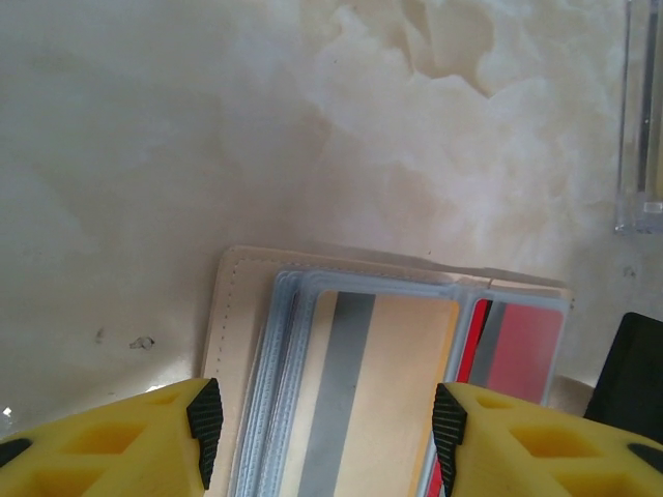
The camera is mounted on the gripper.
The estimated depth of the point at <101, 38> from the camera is 8.6cm.
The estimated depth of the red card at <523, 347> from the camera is 16.3cm.
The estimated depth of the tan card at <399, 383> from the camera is 13.5cm.
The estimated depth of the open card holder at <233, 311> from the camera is 11.1cm.
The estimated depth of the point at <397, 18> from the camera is 11.9cm.
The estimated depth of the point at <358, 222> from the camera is 12.5cm.
